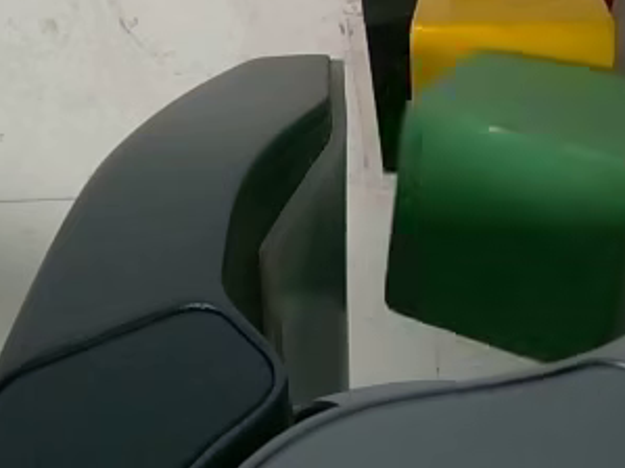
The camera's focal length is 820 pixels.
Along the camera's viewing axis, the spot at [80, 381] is 7cm out.
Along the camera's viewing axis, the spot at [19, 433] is 7cm out.
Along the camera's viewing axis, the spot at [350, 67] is 24cm out.
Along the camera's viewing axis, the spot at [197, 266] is 8cm out.
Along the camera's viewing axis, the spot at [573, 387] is 6cm out.
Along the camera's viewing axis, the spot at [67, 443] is 7cm out.
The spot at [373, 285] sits 28cm from the camera.
